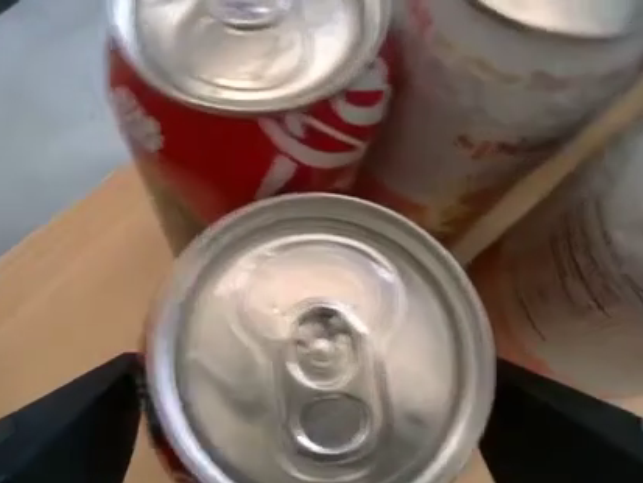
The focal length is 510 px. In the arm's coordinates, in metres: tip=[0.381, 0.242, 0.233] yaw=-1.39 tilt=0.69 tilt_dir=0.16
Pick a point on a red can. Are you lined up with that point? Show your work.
Red can: at (318, 366)
Spot straight below the gripper: (298, 373)
Offset right in the picture ~ 0.000 m
Offset up in the picture ~ -0.004 m
Picture right, in the arm's axes = (cos(yaw), sin(yaw)) = (cos(-1.39), sin(-1.39)) = (0.180, -0.984)
Picture up, in the arm's axes = (-sin(yaw), cos(yaw)) = (0.984, 0.180)
Move = offset right * picture right + offset up * picture up = 0.000 * (0.180, -0.984) + (-0.004) * (0.984, 0.180) = (-0.004, -0.001) m
New position = tip + move = (0.381, 0.242) + (-0.004, -0.001) = (0.377, 0.241) m
Length of the move = sqrt((-0.004)**2 + (-0.001)**2) = 0.004 m
Lined up (within 0.02 m)? 0.004 < 0.02, so yes
